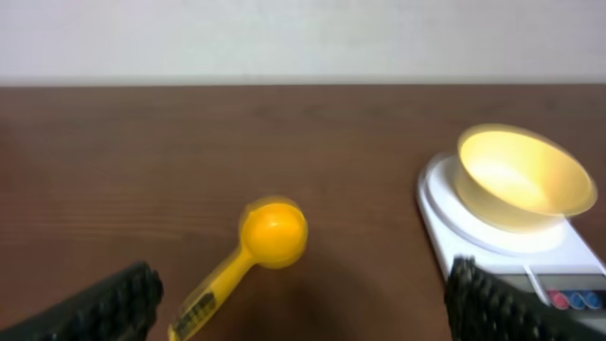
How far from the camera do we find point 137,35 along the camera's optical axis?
52.5 cm

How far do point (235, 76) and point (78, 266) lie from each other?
0.406 meters

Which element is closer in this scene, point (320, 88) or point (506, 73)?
point (320, 88)

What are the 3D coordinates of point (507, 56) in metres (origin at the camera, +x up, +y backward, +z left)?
(0.222, -0.590, -0.393)

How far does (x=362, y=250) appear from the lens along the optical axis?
31.3 cm

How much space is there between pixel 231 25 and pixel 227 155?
254 mm

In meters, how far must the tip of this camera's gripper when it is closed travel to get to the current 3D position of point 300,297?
0.199

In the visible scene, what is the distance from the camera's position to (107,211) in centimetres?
34.2

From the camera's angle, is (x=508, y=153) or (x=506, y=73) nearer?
(x=508, y=153)

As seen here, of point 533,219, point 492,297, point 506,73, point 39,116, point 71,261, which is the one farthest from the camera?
point 506,73

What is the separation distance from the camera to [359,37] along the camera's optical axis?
0.548 meters

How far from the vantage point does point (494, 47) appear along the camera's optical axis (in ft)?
1.890

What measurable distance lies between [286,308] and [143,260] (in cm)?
15.0

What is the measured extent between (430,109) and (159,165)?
1.376 feet

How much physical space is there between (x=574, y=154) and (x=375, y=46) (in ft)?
1.146

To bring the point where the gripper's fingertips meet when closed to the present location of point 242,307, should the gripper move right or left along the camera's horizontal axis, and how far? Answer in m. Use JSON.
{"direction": "left", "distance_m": 0.054}

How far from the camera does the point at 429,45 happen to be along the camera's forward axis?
1.854 ft

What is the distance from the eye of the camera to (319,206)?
0.354 metres

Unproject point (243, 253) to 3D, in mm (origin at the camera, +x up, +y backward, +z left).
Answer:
(-79, -294, 59)

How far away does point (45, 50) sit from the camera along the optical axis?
53.2 centimetres

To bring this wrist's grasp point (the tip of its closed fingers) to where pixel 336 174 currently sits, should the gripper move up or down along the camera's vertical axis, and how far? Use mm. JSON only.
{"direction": "up", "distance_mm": 28}

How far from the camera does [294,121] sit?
47.2 centimetres

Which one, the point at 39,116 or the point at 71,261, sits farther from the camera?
the point at 39,116

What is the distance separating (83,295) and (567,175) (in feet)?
1.277

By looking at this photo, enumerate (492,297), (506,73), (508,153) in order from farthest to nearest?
1. (506,73)
2. (508,153)
3. (492,297)

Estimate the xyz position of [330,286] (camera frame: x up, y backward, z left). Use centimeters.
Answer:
(-10.8, -28.5, -2.4)

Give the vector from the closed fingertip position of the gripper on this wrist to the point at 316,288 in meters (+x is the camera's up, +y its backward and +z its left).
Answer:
(-0.075, -0.188, -0.012)
